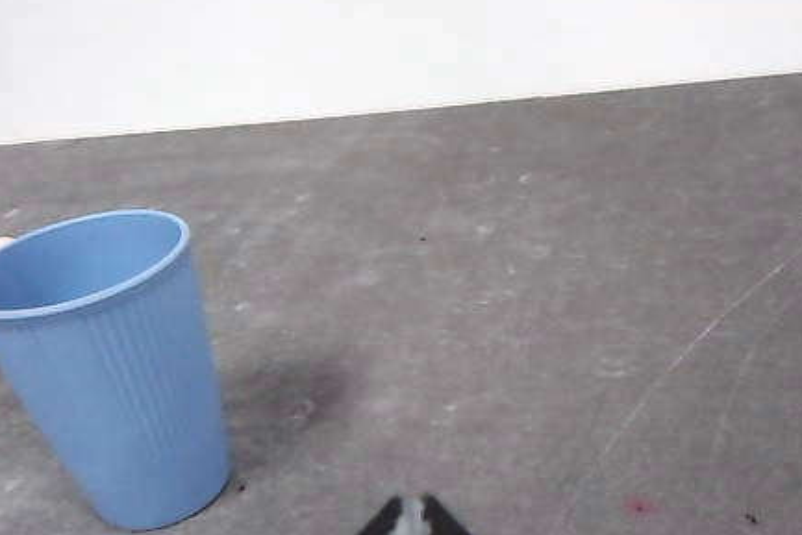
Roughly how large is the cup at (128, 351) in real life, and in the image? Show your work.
Actual span ≈ 11.6 cm
Opposite edges: (48, 228), (219, 490)
Apparent span = √((219 − 48)² + (490 − 228)²) = 313 px
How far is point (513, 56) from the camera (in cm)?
72.0
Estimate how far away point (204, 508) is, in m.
0.333
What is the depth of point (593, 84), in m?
0.720
